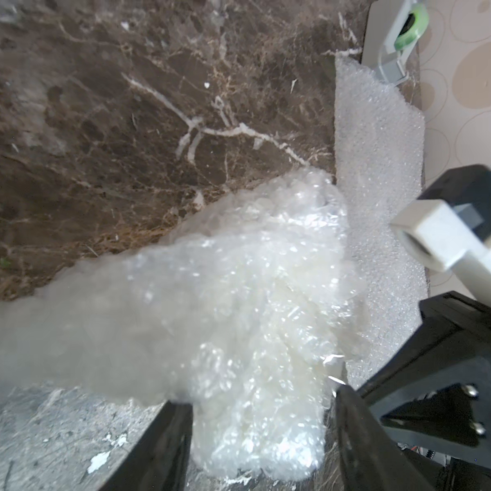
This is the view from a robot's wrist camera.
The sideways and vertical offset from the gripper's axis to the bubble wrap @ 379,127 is 16 cm to the right and 5 cm up.
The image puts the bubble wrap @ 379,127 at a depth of 38 cm.
